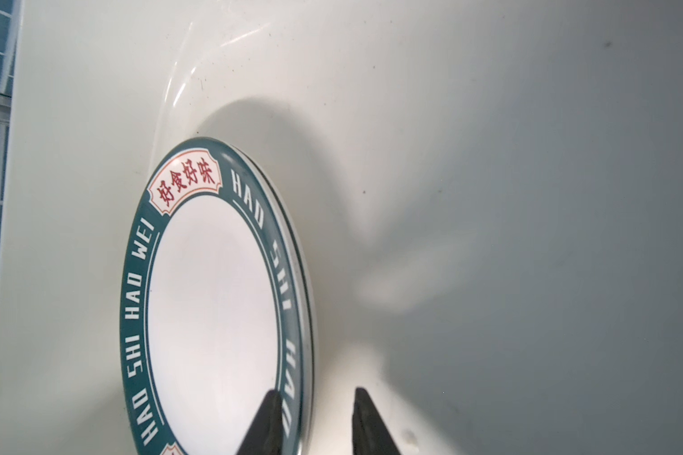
Could you tell me how far to the left or right the green-lettered plate @ (209, 304) is from the fingers?

left by 0.052 metres

If the gripper moves 0.05 metres in the direction it points, is it still short of the green-lettered plate @ (209, 304), or not? Reply YES or NO.

YES

